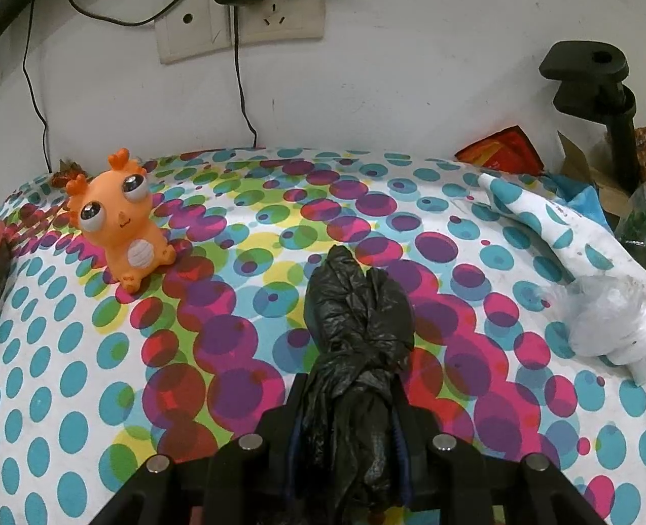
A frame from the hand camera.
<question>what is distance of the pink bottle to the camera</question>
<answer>Not in view.</answer>
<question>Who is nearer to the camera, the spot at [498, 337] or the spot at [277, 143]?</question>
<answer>The spot at [498, 337].</answer>
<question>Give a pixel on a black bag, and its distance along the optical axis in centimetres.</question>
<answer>[352, 355], 9.7 cm</answer>
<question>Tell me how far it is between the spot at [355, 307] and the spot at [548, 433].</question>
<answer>10.7 cm.</answer>
